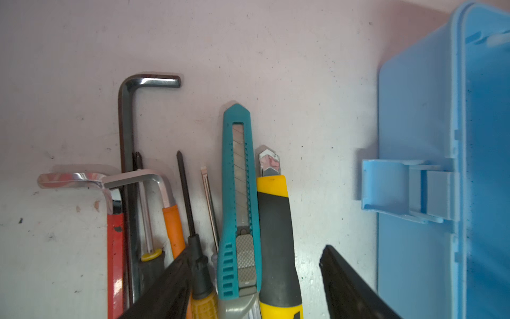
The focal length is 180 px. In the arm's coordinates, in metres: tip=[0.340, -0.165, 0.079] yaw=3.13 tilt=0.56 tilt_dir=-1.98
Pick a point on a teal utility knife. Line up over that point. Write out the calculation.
Teal utility knife: pixel (239, 255)
Where the gripper would land: (240, 227)
Gap right in the picture ~ -0.001 m
Gap up in the picture ~ -0.018 m
Picture right, in the arm's axes = (cos(yaw), sin(yaw)) = (cos(3.13), sin(3.13)) = (-1.000, 0.012)
Picture up, in the arm's axes = (-sin(yaw), cos(yaw)) = (-0.012, -1.000)
Move = gap right * picture right + gap up * picture up = -0.001 * (-1.000, 0.012) + (-0.018) * (-0.012, -1.000) = (0.001, 0.018) m
Target = tip + move = (0.340, -0.165) + (0.001, 0.018) = (0.341, -0.147) m
Distance to move = sqrt(0.001**2 + 0.018**2) = 0.018 m
Lined up before the move (within 0.02 m)? 0.018 < 0.02, so yes
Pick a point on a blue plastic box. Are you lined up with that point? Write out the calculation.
Blue plastic box: pixel (436, 184)
Where the gripper would land: (240, 227)
Gap right in the picture ~ 0.139 m
Gap up in the picture ~ 0.033 m
Picture right, in the arm's axes = (cos(yaw), sin(yaw)) = (cos(3.13), sin(3.13)) = (-1.000, 0.012)
Picture up, in the arm's axes = (-sin(yaw), cos(yaw)) = (-0.012, -1.000)
Move = gap right * picture right + gap up * picture up = 0.139 * (-1.000, 0.012) + 0.033 * (-0.012, -1.000) = (-0.139, -0.031) m
Target = tip + move = (0.340, -0.165) + (-0.139, -0.031) = (0.201, -0.196) m
Distance to move = sqrt((-0.139)**2 + (-0.031)**2) = 0.142 m
Lined up (within 0.02 m)? 0.142 >= 0.02, so no
